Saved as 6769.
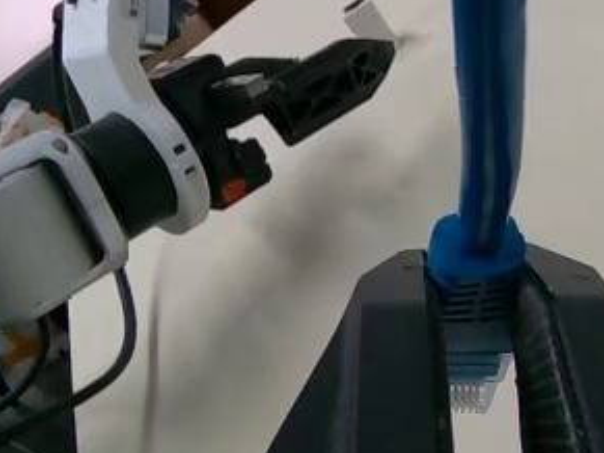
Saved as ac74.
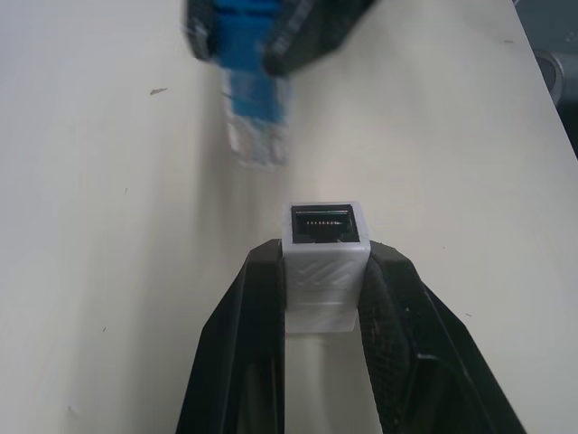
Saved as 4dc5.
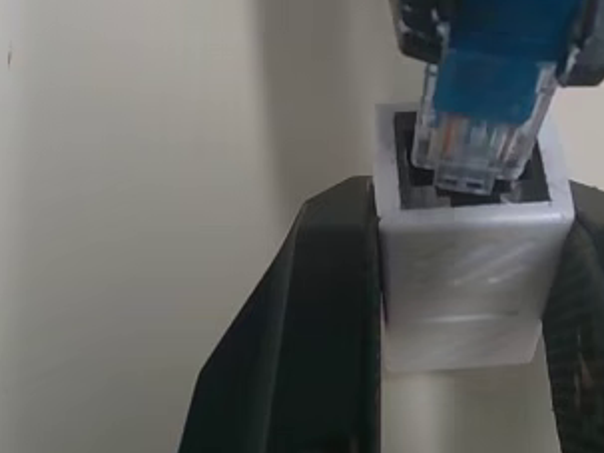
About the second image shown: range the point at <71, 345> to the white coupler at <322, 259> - 3 inches.
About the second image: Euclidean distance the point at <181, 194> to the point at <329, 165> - 2 inches.
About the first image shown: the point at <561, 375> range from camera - 3 inches.
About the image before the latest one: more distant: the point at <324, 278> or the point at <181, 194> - The point at <181, 194>.
